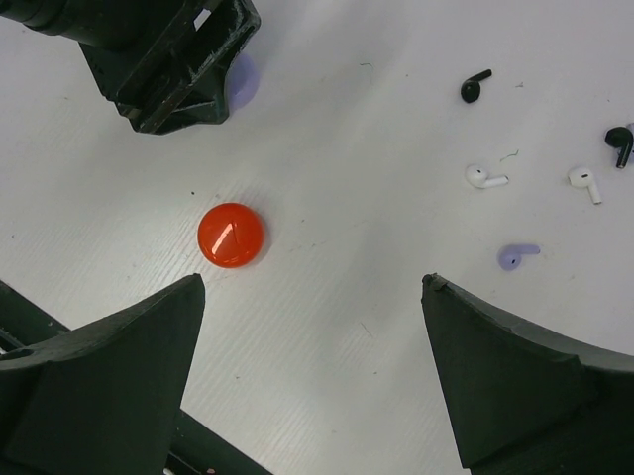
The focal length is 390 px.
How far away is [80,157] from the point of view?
0.31 meters

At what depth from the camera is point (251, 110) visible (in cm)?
30.9

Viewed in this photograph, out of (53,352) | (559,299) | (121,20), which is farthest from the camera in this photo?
(559,299)

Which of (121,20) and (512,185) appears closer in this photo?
(121,20)

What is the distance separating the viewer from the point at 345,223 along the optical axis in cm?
30.2

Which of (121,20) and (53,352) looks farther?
(121,20)

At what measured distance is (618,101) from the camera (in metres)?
0.31

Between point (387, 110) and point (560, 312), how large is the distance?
20.7cm

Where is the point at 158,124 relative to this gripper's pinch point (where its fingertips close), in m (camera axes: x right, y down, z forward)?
(-0.095, -0.087, 0.084)

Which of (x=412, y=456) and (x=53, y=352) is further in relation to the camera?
(x=412, y=456)

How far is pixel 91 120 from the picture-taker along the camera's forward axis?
310 millimetres

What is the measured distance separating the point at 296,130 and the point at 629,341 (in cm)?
30.5

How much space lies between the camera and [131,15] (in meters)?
0.18

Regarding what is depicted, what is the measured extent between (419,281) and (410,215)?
5.2 centimetres

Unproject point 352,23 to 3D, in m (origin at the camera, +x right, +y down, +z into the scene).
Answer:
(0.029, -0.176, 0.314)

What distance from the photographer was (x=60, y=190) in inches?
12.05

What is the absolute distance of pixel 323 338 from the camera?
0.972 ft

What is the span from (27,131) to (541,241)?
419 millimetres

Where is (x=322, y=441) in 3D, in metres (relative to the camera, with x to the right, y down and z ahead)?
(0.004, 0.154, 0.291)

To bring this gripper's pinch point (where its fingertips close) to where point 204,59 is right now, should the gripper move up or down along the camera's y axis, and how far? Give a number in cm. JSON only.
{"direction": "up", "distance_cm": 11.4}

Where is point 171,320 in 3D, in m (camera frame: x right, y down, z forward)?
(-0.044, 0.024, 0.116)

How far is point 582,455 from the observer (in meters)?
0.07

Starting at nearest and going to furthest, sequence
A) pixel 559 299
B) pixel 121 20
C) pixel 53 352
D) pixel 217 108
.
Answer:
pixel 53 352 → pixel 121 20 → pixel 217 108 → pixel 559 299

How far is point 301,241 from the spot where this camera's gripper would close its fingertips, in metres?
0.15

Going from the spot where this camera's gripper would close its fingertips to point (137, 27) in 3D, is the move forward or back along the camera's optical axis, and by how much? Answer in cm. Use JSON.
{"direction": "forward", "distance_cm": 3.8}

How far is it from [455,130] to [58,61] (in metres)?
0.33

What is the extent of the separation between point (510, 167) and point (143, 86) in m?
0.27
